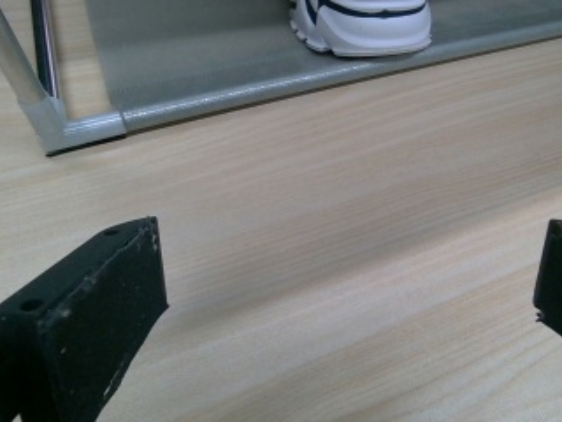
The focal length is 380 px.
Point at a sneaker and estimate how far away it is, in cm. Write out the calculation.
Position in the image: (357, 29)
Endpoints: (294, 28), (429, 28)
Apparent size = 429 - 294 = 135 px
True size ~ 8.0 cm
Depth = focal length * true size / apparent size = 380 * 8.0 / 135 = 22.5 cm
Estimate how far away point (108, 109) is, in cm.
19.2
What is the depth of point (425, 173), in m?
0.190
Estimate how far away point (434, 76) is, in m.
0.236
